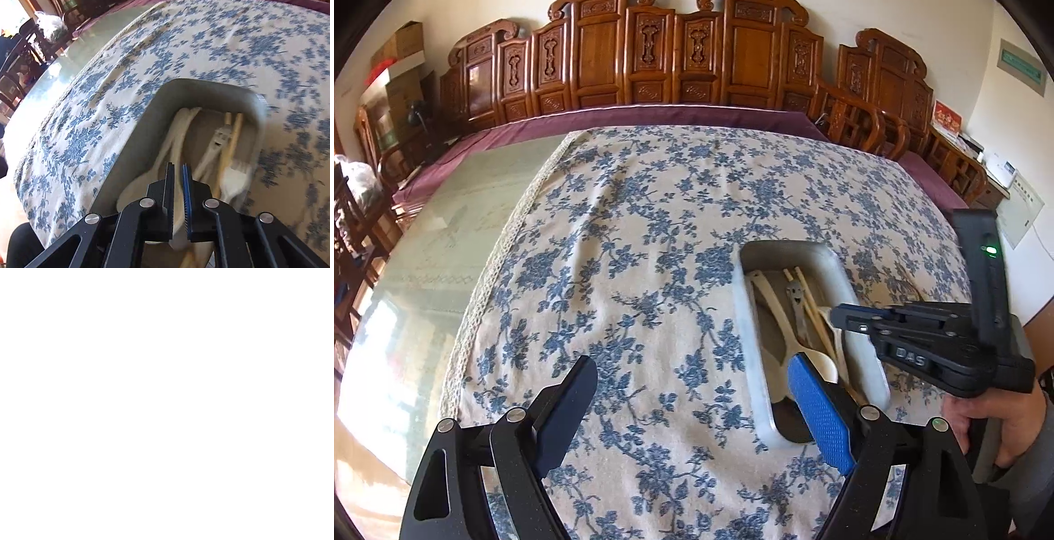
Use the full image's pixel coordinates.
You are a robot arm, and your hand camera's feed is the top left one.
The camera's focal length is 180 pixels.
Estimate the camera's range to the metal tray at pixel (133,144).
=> 18.4 centimetres
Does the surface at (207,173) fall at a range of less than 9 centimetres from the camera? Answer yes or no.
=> no
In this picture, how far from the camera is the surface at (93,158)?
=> 25.4 centimetres
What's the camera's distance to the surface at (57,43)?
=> 130.6 centimetres
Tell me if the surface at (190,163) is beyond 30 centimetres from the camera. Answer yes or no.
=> no
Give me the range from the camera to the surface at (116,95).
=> 31.2 centimetres
